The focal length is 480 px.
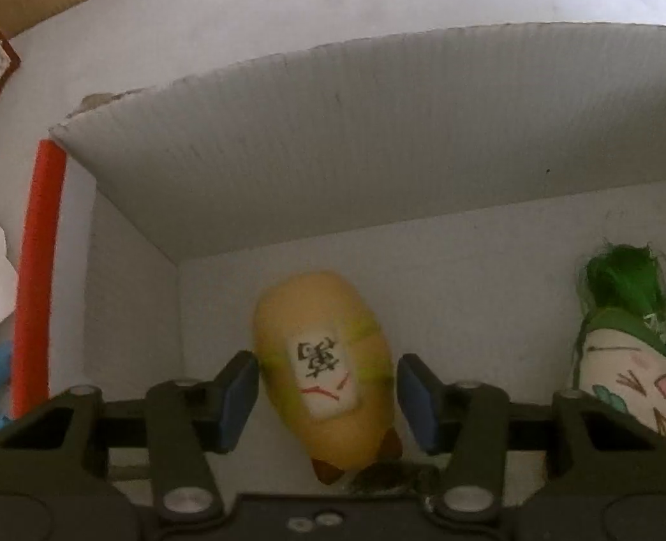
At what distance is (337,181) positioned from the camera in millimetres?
174

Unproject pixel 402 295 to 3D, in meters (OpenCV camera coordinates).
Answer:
(0.029, 0.011, 0.200)

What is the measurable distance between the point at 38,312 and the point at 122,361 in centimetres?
4.3

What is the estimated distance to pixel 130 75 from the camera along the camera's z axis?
0.271m

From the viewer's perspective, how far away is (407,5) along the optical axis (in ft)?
0.865

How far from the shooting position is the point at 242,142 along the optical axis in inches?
5.79

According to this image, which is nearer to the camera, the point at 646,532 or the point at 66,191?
the point at 646,532

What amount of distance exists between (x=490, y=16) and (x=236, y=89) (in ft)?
0.685

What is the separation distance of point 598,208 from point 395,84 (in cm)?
13.0

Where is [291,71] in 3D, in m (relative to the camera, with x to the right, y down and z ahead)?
(-0.011, -0.055, 0.124)

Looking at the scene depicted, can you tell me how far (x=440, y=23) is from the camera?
0.839 ft

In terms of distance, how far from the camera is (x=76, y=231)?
0.421 ft

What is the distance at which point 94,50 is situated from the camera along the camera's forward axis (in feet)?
0.938

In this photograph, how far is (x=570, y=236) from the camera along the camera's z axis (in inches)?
7.80

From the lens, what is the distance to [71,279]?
12.3 cm

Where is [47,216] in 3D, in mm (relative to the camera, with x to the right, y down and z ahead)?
(-81, -15, 117)

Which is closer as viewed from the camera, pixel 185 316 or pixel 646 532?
pixel 646 532

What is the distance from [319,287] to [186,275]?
0.262 ft

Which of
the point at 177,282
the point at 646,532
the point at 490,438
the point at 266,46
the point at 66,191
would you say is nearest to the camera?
the point at 646,532

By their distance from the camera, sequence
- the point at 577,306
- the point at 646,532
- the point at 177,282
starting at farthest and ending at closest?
the point at 177,282 > the point at 577,306 > the point at 646,532

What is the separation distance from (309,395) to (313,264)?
0.076 m

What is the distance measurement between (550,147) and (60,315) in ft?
0.585

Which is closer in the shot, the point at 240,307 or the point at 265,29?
the point at 240,307
